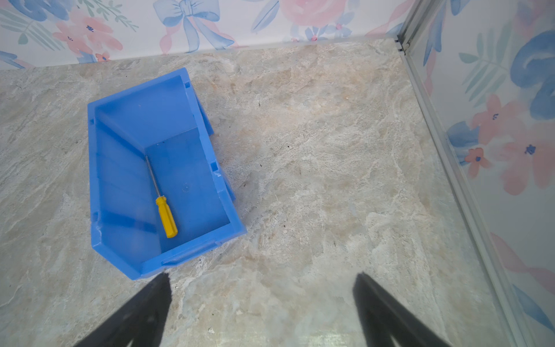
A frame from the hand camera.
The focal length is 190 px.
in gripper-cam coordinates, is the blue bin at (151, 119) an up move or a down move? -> Up.
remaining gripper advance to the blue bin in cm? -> 28cm.
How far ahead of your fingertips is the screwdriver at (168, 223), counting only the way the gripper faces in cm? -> 18cm.
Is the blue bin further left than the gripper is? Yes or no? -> Yes.
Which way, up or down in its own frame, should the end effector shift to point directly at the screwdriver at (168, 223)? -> Down.
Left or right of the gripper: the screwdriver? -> Left.
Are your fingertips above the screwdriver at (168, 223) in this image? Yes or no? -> No.
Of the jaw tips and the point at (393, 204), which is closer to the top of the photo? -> The point at (393, 204).
